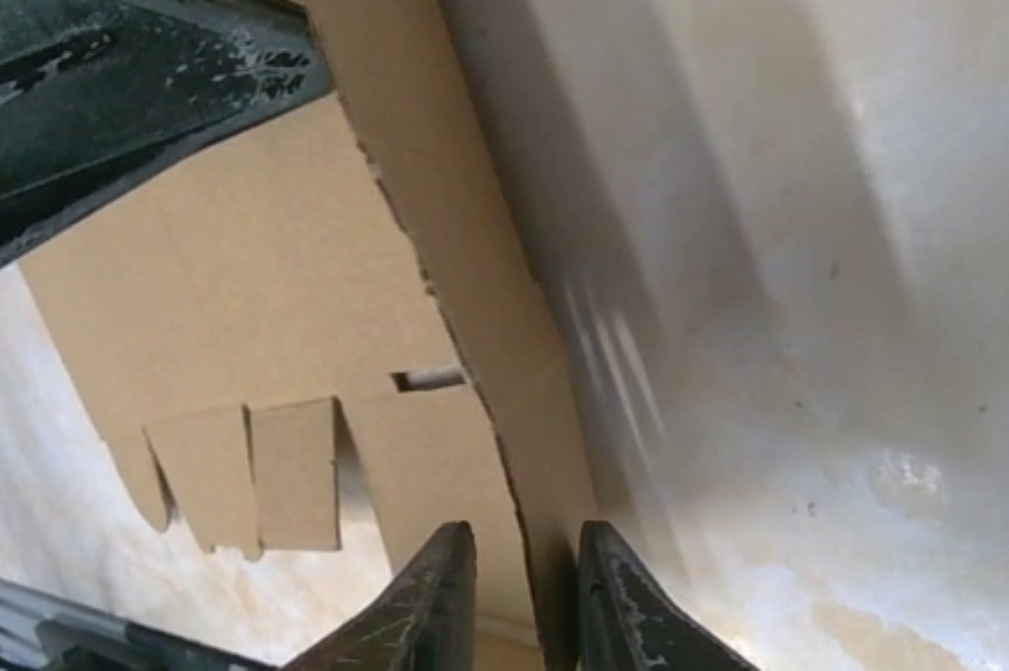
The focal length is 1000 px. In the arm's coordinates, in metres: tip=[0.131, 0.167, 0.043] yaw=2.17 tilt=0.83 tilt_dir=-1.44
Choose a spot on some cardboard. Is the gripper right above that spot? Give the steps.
Cardboard: pixel (290, 299)
Where the gripper would land: (677, 442)
Gap right in the image ≈ -0.115 m
Gap up in the image ≈ -0.010 m (measured parallel to the ground, though from here the point appears above the landing spot)
Image right, in the arm's axes = (cos(yaw), sin(yaw)) = (cos(2.17), sin(2.17)) = (-0.564, 0.826)
Image up, in the arm's axes = (-sin(yaw), cos(yaw)) = (-0.826, -0.564)
Move = gap right · image right + gap up · image up = -0.115 · (-0.564, 0.826) + (-0.010) · (-0.826, -0.564) = (0.073, -0.089) m
Target = tip + move = (0.131, 0.167) + (0.073, -0.089) = (0.204, 0.078) m
Distance to move = √(0.073² + (-0.089)²) = 0.115 m
Lined up (within 0.02 m)? 0.115 ≥ 0.02, so no
